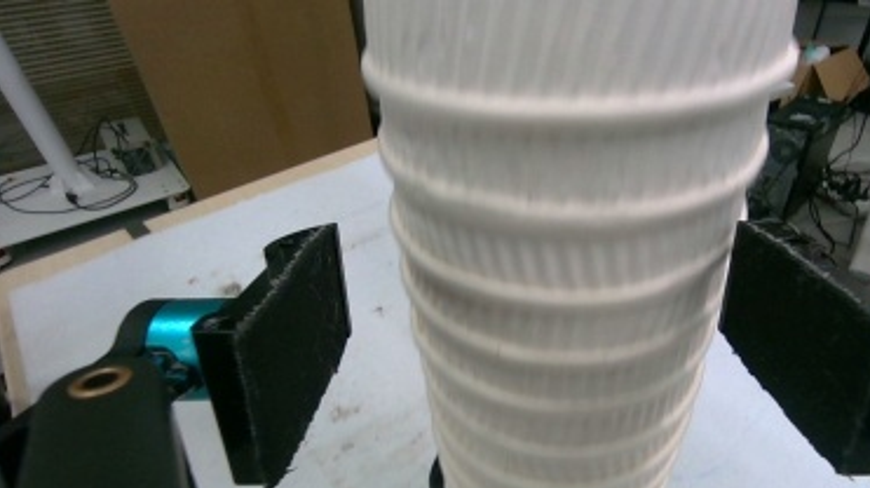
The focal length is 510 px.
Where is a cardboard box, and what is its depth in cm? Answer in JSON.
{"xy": [247, 64], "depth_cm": 180.5}
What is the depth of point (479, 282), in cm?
8.5
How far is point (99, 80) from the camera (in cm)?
221.8
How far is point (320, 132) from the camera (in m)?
2.06
